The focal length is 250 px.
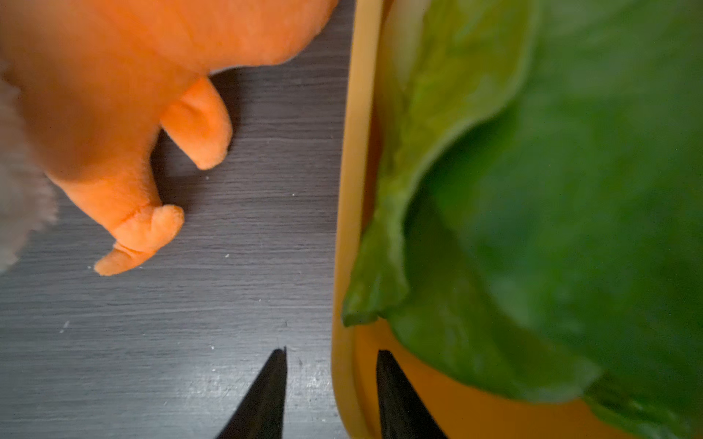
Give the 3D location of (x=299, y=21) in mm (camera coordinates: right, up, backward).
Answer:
(-16, 78, -103)

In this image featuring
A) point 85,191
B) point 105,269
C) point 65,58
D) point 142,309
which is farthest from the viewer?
point 142,309

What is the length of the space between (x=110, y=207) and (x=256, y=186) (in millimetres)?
70

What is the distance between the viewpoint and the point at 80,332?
15.9cm

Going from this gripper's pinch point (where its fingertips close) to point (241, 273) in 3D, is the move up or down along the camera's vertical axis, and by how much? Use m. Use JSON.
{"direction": "up", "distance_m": 0.021}

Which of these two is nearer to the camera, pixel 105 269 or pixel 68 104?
pixel 68 104

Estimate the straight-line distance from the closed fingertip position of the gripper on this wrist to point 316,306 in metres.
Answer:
0.061

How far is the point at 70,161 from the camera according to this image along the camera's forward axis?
10.1 cm

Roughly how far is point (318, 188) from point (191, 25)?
86mm

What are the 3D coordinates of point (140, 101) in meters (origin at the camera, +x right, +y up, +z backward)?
(-0.083, 0.047, -0.103)

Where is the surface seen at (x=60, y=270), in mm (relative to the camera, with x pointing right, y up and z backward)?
(-176, -29, -156)

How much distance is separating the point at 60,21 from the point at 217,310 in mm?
137

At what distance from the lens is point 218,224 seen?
0.150m

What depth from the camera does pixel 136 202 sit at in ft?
0.415

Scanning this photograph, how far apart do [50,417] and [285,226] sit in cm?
20.0

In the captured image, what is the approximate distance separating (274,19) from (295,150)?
0.196 ft

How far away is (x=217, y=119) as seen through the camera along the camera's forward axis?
0.125m

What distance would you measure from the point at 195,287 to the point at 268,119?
0.107 metres

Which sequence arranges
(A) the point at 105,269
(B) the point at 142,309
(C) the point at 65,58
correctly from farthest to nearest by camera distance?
1. (B) the point at 142,309
2. (A) the point at 105,269
3. (C) the point at 65,58

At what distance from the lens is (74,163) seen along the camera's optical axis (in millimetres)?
102

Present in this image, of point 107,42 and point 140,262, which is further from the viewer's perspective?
point 140,262

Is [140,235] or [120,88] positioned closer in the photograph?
[120,88]

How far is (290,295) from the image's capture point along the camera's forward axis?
0.506 ft

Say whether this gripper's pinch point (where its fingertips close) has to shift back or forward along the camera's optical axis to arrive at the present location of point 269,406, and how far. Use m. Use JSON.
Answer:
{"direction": "back", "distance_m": 0.026}

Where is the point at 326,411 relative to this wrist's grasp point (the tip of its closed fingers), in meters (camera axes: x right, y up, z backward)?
(-0.008, -0.064, -0.064)

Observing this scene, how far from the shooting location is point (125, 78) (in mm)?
95

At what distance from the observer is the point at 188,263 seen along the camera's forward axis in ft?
0.503
